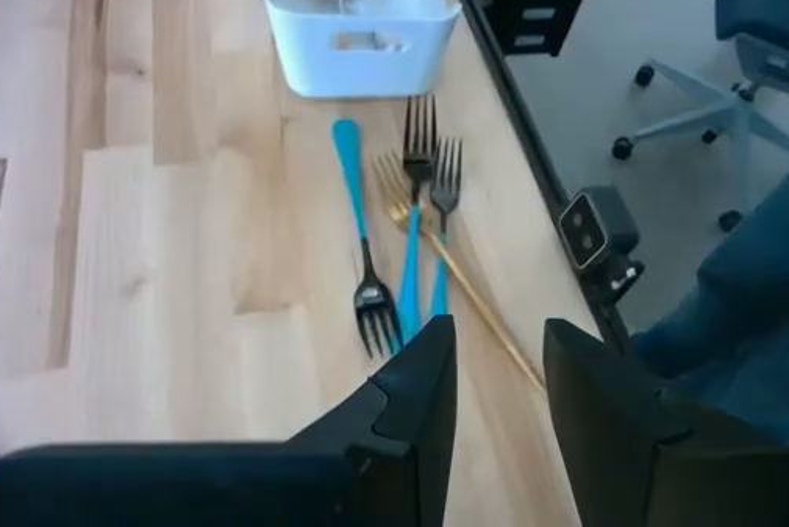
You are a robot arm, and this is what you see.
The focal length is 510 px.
The gap from the gripper tips to the teal handle at pixel (346, 127) is around 32.2 centimetres.
The TCP, moving up or down in the tool frame to center on the teal-handled fork at pixel (422, 110), needs to go 2.2 centimetres up.
The side-to-side move that centers the gripper on the teal-handled fork at pixel (422, 110) is 3.9 centimetres left.
